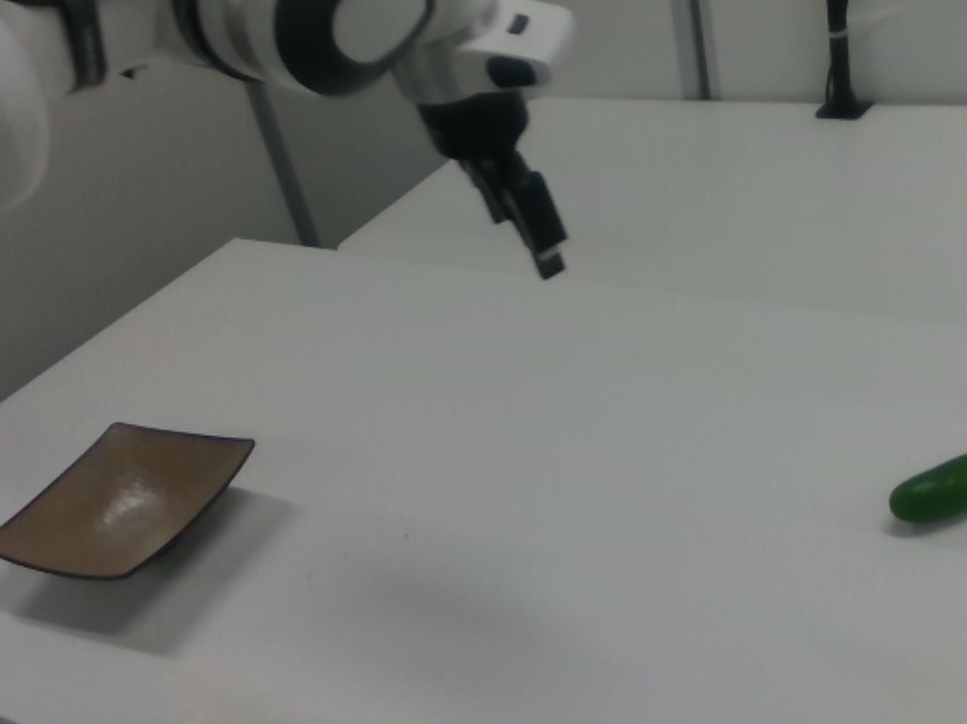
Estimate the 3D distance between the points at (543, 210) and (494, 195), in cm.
4.7
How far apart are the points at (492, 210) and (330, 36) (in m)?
0.303
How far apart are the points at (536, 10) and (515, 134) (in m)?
0.091
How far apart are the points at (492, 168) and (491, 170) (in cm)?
0.7
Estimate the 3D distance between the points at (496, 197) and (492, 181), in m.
0.012
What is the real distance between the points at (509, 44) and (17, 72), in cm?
30.8
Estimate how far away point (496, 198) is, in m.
0.847
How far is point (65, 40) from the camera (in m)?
0.651
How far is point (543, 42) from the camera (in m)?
0.750
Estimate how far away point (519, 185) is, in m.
0.808
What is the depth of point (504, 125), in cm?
80.9
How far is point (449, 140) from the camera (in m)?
0.809
